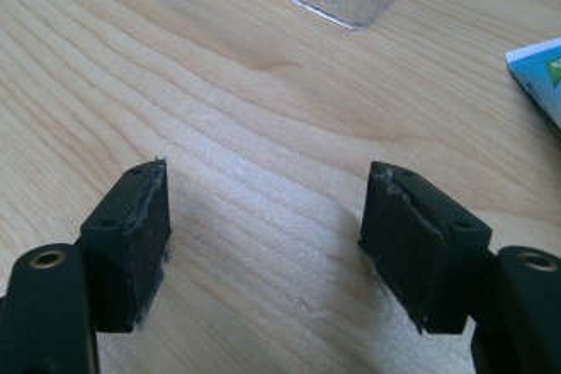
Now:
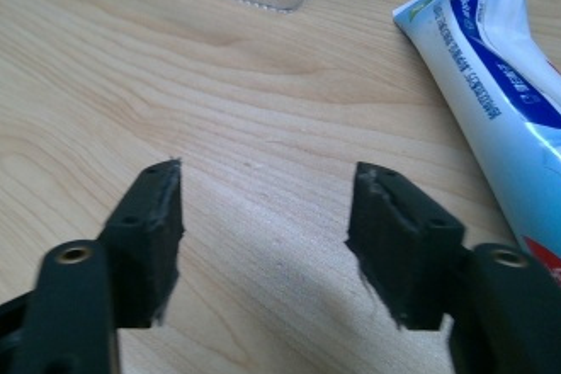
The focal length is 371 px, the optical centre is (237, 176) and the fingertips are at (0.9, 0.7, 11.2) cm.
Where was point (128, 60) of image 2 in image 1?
[114, 71]
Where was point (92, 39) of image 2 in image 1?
[62, 26]
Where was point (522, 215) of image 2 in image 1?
out of view
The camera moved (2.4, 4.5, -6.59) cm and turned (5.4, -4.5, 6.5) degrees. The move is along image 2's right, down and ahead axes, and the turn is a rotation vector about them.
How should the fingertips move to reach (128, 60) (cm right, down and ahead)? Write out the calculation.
In image 1: (114, 71)
Lens distortion: small
Without the rotation = (114, 71) rotated by (-5.4, 4.5, -6.5) degrees = (139, 122)
Disparity in y = 122 - 60 = 62 px
Pixels from centre = 122 - 176 = -54 px
Depth = (focal length × move down - pixels from centre × move ahead) / disparity = (371 × 4.5 - (-54) × (-6.59)) / 62 = (1669.5 - 355.86) / 62 = 1313.64 / 62 = 21.2 cm
Right of the camera = (x - centre x) × depth / focal length = (128 - 237) × 21.2 / 371 = -6.2 cm
Down from the camera = (y - centre y) × depth / focal length = (60 - 176) × 21.2 / 371 = -6.6 cm
From the fingertips = (right, down, depth) - fingertips = (-6.2, -6.6, 21.2) - (0.9, 0.7, 11.2) = (-7.1, -7.3, 10.0) cm
Between the fingers? no
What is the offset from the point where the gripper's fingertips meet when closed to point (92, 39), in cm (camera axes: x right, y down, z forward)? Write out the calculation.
In image 1: (62, 26)
Lens distortion: small
Without the rotation = (62, 26) rotated by (-5.4, 4.5, -6.5) degrees = (88, 87)
Disparity in y = 87 - 39 = 48 px
Pixels from centre = 87 - 176 = -89 px
Depth = (focal length × move down - pixels from centre × move ahead) / disparity = (371 × 4.5 - (-89) × (-6.59)) / 48 = (1669.5 - 586.51) / 48 = 1082.99 / 48 = 22.6 cm
Right of the camera = (x - centre x) × depth / focal length = (92 - 237) × 22.6 / 371 = -8.8 cm
Down from the camera = (y - centre y) × depth / focal length = (39 - 176) × 22.6 / 371 = -8.3 cm
From the fingertips = (right, down, depth) - fingertips = (-8.8, -8.3, 22.6) - (0.9, 0.7, 11.2) = (-9.7, -9.0, 11.4) cm
Between the fingers? no
